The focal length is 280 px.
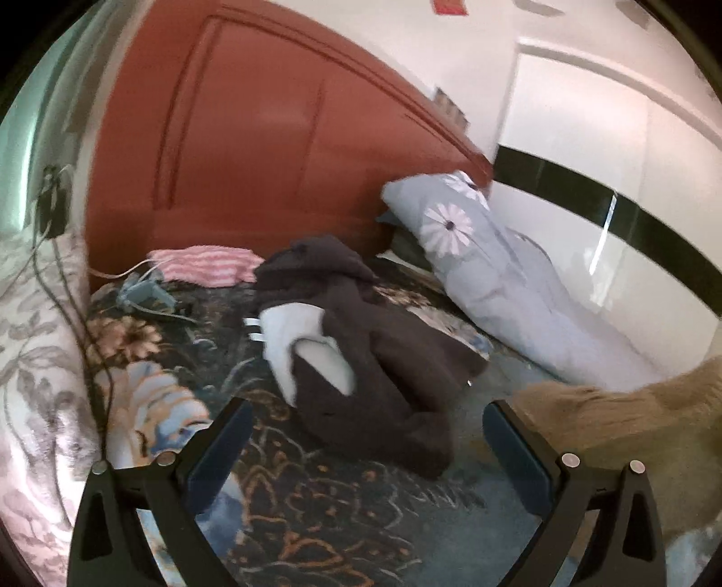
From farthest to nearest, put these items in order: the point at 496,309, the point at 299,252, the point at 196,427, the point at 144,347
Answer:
the point at 496,309, the point at 299,252, the point at 144,347, the point at 196,427

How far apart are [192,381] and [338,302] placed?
175 mm

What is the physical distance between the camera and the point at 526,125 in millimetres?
1289

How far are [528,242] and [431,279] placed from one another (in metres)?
0.82

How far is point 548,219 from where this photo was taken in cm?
138.1

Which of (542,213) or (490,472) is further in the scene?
(542,213)

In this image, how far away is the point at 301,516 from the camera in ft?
0.53

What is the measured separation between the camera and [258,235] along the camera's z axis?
0.51 m

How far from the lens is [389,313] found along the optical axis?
367mm

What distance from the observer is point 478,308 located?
0.58m

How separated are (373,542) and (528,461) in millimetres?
154

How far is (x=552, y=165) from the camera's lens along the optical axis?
1.27 meters

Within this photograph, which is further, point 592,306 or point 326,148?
point 592,306

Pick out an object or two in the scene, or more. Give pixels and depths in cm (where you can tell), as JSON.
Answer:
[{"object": "floral bedspread", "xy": [149, 407], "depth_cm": 18.2}, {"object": "pink striped cloth", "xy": [208, 267], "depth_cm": 39.0}, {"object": "red wooden headboard", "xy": [271, 158], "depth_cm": 43.8}, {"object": "charger cable", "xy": [59, 253]}, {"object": "white garment", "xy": [289, 334], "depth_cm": 24.8}, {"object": "pale blue daisy-print pillow", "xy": [497, 280], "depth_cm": 61.1}]

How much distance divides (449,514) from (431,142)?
0.98 meters

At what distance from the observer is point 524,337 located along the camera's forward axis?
0.53 m

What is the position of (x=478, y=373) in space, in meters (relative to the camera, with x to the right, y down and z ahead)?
(0.166, 0.080, 0.378)

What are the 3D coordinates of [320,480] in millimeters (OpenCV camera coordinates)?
(-36, 130, 195)
